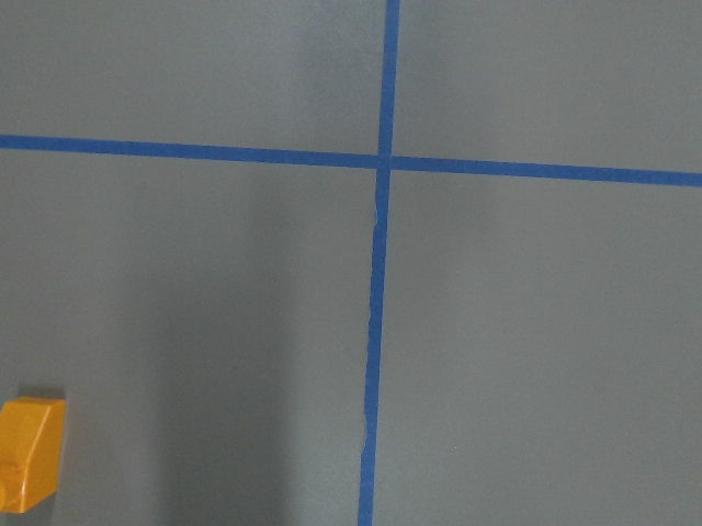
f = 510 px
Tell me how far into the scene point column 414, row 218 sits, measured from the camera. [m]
about 0.364 m
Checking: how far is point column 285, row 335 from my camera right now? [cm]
about 35.7 cm
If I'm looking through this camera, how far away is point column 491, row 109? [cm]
about 36.9 cm
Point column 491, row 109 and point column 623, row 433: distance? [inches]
about 9.8 in
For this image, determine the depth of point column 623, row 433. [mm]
about 358 mm
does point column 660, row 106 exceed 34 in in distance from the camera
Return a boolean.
false
